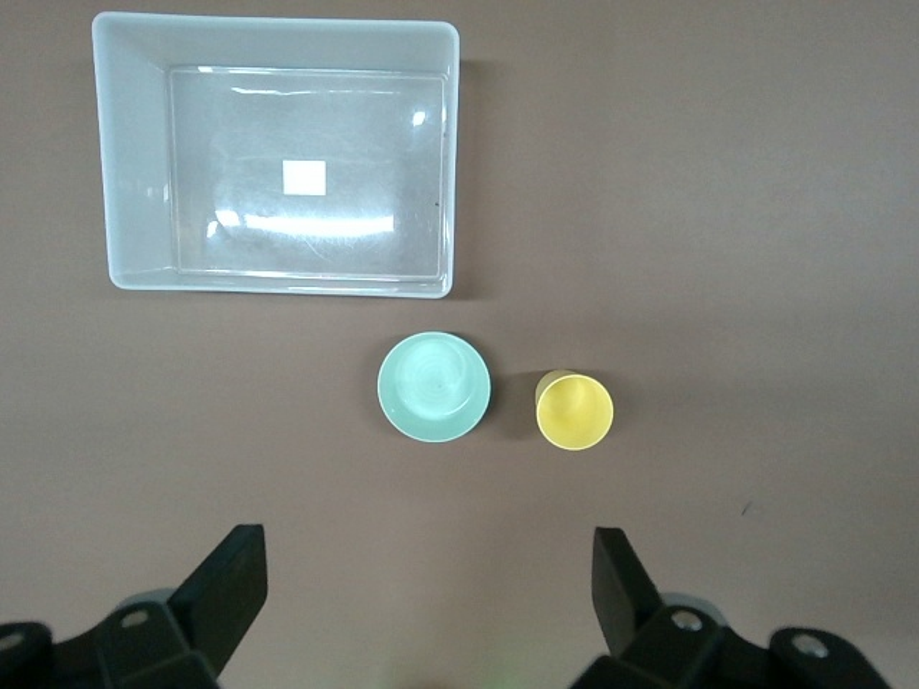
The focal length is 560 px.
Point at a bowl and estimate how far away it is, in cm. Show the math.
Location: (434, 388)
Edge pixels: (376, 387), (491, 387)
Span in pixels = 491 − 376 = 115 px
True span ≈ 12.6 cm
Distance = focal length × true span / span in pixels = 560 × 12.6 / 115 = 61.4 cm
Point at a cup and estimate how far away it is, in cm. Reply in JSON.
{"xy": [575, 411], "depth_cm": 60.6}
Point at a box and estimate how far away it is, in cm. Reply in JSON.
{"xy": [138, 158], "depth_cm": 54.1}
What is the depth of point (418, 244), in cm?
60.8
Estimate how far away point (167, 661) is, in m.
0.091
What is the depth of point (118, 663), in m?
0.095
